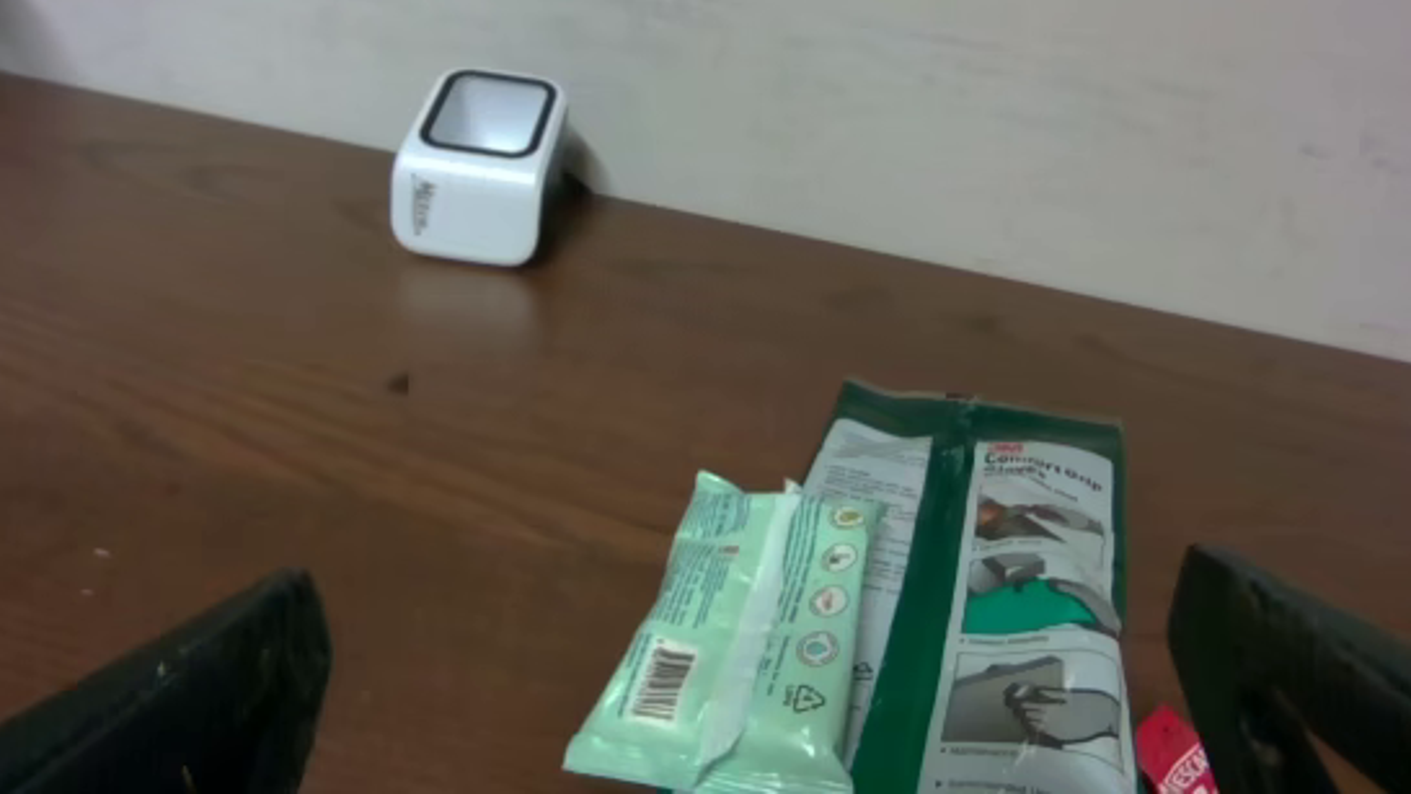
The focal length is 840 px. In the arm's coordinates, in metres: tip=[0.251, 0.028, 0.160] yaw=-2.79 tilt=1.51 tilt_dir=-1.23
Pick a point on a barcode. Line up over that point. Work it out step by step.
Barcode: at (668, 660)
Where the gripper would land: below the picture
Offset right in the picture ≈ -0.001 m
Offset up in the picture ≈ 0.116 m
Picture right, in the arm's axes = (cos(yaw), sin(yaw)) = (cos(-2.79), sin(-2.79)) = (-0.939, -0.344)
Picture up, in the arm's axes = (-sin(yaw), cos(yaw)) = (0.344, -0.939)
Move = offset right · picture right + offset up · picture up = -0.001 · (-0.939, -0.344) + 0.116 · (0.344, -0.939) = (0.041, -0.109) m
Goal = tip + move = (0.251, 0.028) + (0.041, -0.109) = (0.292, -0.081) m
Length of the move = √(0.041² + (-0.109)²) = 0.116 m
Lined up already (within 0.02 m)? 0.116 ≥ 0.02, so no
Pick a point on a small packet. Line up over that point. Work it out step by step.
Small packet: at (719, 715)
Where the gripper would land: below the picture
Offset right in the picture ≈ 0.015 m
Offset up in the picture ≈ 0.096 m
Picture right, in the arm's axes = (cos(yaw), sin(yaw)) = (cos(-2.79), sin(-2.79)) = (-0.939, -0.344)
Picture up, in the arm's axes = (-sin(yaw), cos(yaw)) = (0.344, -0.939)
Move = offset right · picture right + offset up · picture up = 0.015 · (-0.939, -0.344) + 0.096 · (0.344, -0.939) = (0.019, -0.095) m
Goal = tip + move = (0.251, 0.028) + (0.019, -0.095) = (0.270, -0.067) m
Length of the move = √(0.019² + (-0.095)²) = 0.097 m
Lined up already (within 0.02 m)? 0.097 ≥ 0.02, so no
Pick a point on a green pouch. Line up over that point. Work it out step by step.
Green pouch: at (988, 707)
Where the gripper would land: below the picture
Offset right in the picture ≈ 0.095 m
Offset up in the picture ≈ 0.099 m
Picture right, in the arm's axes = (cos(yaw), sin(yaw)) = (cos(-2.79), sin(-2.79)) = (-0.939, -0.344)
Picture up, in the arm's axes = (-sin(yaw), cos(yaw)) = (0.344, -0.939)
Move = offset right · picture right + offset up · picture up = 0.095 · (-0.939, -0.344) + 0.099 · (0.344, -0.939) = (-0.055, -0.126) m
Goal = tip + move = (0.251, 0.028) + (-0.055, -0.126) = (0.196, -0.098) m
Length of the move = √((-0.055)² + (-0.126)²) = 0.137 m
Lined up already (within 0.02 m)? 0.137 ≥ 0.02, so no
